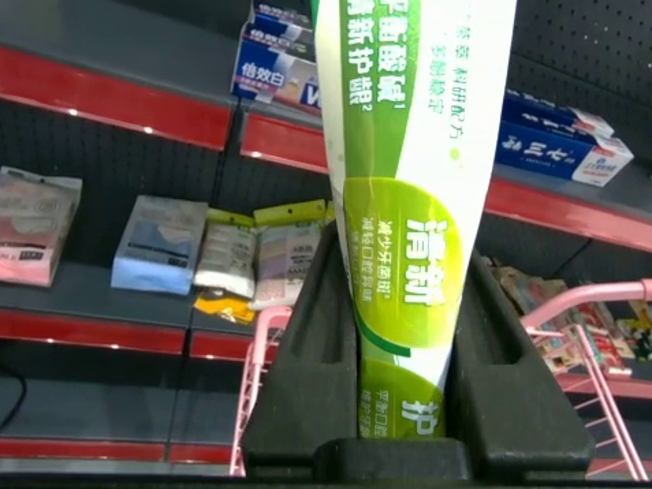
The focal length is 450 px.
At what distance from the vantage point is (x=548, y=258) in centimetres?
101.6

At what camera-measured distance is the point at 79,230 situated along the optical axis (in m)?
0.79

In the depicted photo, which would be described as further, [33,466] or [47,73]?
[33,466]

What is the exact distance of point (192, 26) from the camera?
517 mm

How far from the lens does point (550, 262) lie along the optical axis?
1.03 meters

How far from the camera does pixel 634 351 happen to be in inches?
40.99

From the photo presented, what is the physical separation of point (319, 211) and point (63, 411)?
2.205ft

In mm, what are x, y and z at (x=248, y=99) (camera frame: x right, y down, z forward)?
(-77, -142, 446)

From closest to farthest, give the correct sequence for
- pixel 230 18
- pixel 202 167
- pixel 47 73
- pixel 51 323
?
pixel 47 73, pixel 230 18, pixel 51 323, pixel 202 167

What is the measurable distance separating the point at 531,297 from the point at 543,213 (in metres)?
0.48

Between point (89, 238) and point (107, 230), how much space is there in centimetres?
3.2

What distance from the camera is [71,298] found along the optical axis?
705mm

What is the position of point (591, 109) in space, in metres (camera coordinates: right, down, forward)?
(0.489, -0.249, 0.809)

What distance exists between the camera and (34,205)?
2.451 ft

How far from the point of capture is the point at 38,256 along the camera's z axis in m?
0.69

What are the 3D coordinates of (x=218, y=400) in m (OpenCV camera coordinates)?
(-0.251, 0.364, 1.060)

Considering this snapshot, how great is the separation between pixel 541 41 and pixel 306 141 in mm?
510

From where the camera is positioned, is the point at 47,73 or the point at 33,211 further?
the point at 33,211

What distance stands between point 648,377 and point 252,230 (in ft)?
3.17

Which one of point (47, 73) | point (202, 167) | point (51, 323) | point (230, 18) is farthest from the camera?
point (202, 167)

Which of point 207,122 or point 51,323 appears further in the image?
point 51,323

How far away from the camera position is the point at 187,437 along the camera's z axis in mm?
996

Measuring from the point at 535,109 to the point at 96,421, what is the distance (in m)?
1.00
